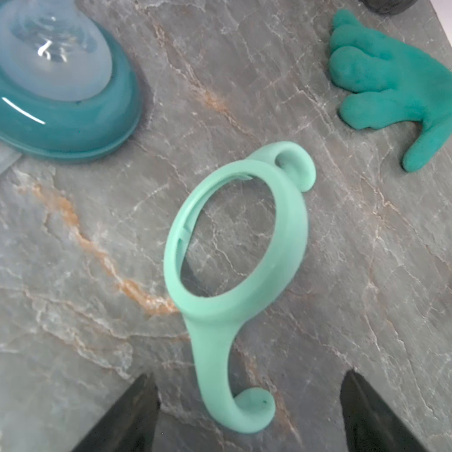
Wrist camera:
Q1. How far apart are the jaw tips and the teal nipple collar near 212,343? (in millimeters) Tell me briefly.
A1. From the end effector fingertips to the teal nipple collar near 212,343 it is 22 millimeters.

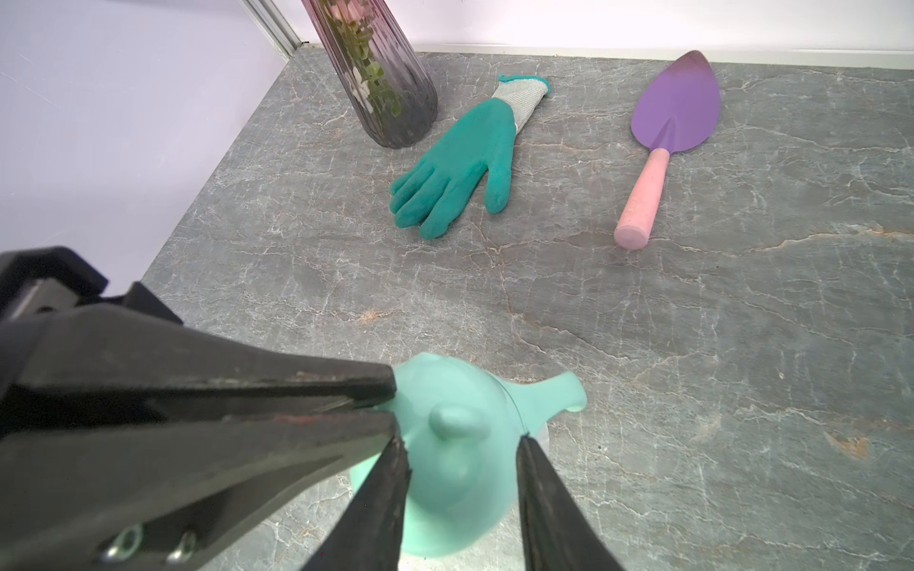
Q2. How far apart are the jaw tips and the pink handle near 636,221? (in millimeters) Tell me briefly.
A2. From the end effector fingertips to the pink handle near 636,221 it is 231 millimeters.

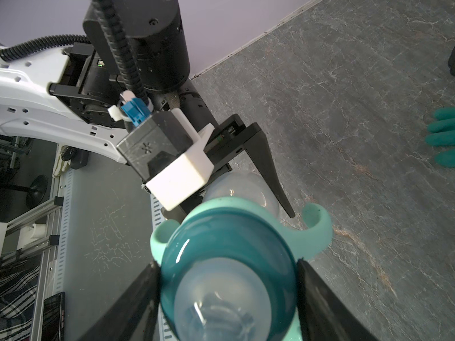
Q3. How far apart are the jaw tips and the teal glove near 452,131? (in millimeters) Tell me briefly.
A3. From the end effector fingertips to the teal glove near 452,131 it is 413 millimeters.

